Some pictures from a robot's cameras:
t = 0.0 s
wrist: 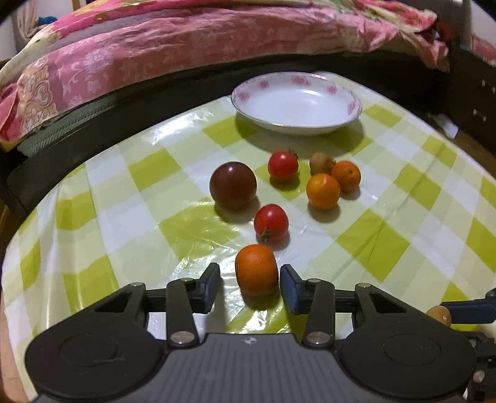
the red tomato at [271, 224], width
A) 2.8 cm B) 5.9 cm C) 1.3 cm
A) 2.8 cm
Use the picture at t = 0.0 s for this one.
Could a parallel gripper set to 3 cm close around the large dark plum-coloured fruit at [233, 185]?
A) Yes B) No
B) No
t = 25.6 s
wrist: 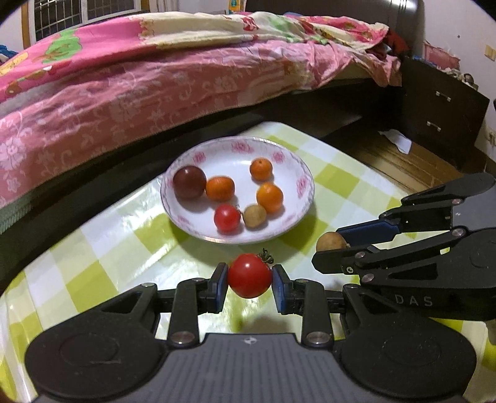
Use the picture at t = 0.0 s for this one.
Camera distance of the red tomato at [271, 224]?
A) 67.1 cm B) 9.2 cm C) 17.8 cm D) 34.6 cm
C) 17.8 cm
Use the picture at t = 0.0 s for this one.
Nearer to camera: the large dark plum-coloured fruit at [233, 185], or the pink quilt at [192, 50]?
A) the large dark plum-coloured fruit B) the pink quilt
A) the large dark plum-coloured fruit
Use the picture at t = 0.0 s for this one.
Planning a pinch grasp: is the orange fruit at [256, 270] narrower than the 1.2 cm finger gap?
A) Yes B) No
B) No
